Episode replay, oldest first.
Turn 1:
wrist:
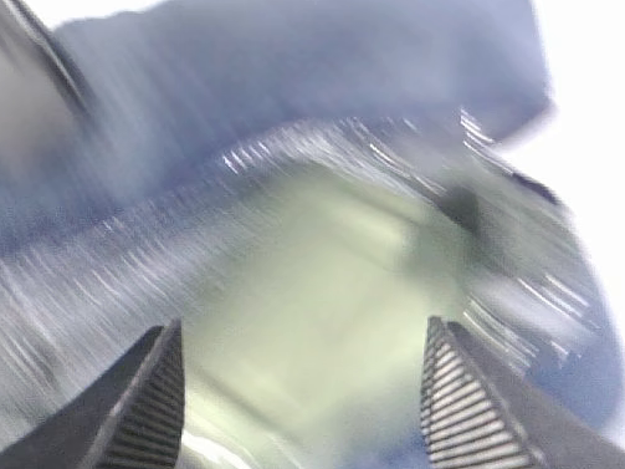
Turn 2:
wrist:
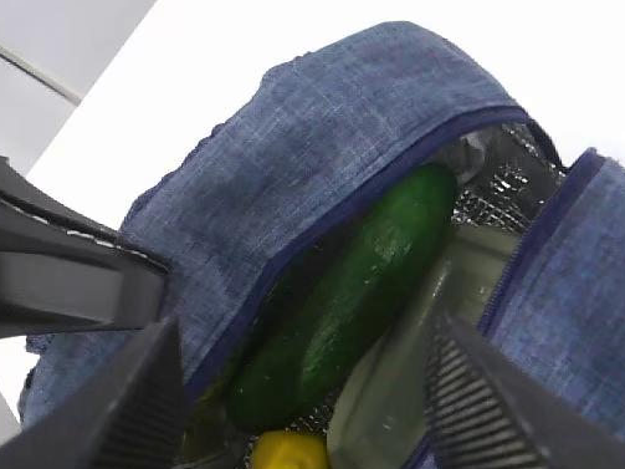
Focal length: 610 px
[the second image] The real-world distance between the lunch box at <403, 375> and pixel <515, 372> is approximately 5 inches.
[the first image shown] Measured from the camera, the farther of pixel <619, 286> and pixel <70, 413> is pixel <619, 286>.
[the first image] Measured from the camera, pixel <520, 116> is 15 inches away.
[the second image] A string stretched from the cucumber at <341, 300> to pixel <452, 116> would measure 3 inches.
